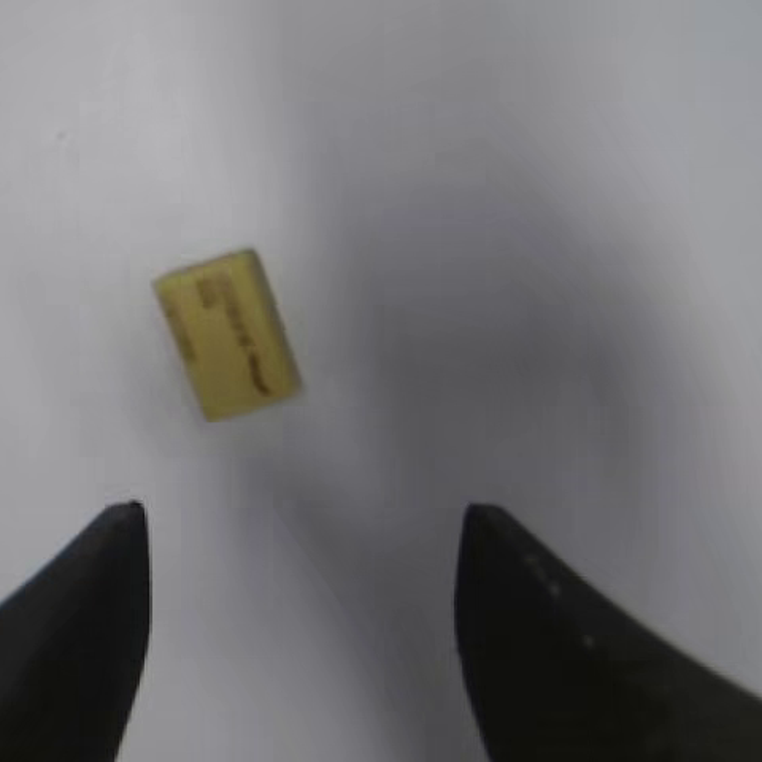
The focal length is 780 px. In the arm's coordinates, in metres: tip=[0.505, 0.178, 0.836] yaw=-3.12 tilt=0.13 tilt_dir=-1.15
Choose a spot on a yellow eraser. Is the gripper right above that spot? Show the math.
Yellow eraser: at (216, 302)
Going straight down, the gripper lands at: (307, 425)
Offset right in the picture ≈ -0.019 m
Offset up in the picture ≈ 0.031 m
Picture right, in the arm's axes = (cos(yaw), sin(yaw)) = (cos(-3.12), sin(-3.12)) = (-1.000, -0.022)
Picture up, in the arm's axes = (-sin(yaw), cos(yaw)) = (0.022, -1.000)
Move = offset right × picture right + offset up × picture up = -0.019 × (-1.000, -0.022) + 0.031 × (0.022, -1.000) = (0.020, -0.031) m
Goal = tip + move = (0.505, 0.178) + (0.020, -0.031) = (0.525, 0.147) m
Length of the move = √(0.020² + (-0.031)²) = 0.037 m
Lined up (within 0.02 m)? 0.037 ≥ 0.02, so no
